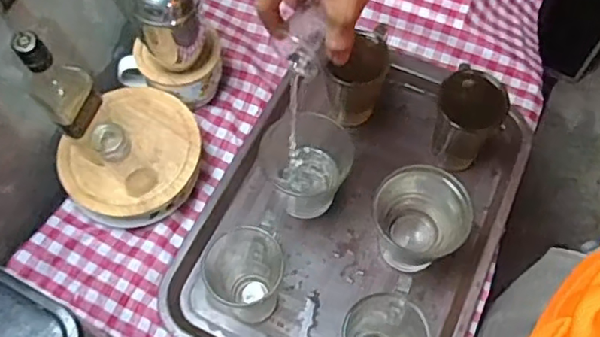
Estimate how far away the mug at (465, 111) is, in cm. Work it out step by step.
Opposite edges: (463, 63), (463, 170)
Physical span ≈ 11.8 cm
Span in the image = 170 - 63 = 107 px
Focal length ≈ 580 px
Depth = focal length × physical span / span in the image = 580 × 11.8 / 107 = 64.0 cm
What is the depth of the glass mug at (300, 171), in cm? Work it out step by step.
Opposite edges: (306, 111), (306, 219)
Physical span ≈ 11.9 cm
Span in the image = 219 - 111 = 108 px
Depth = focal length × physical span / span in the image = 580 × 11.9 / 108 = 63.9 cm
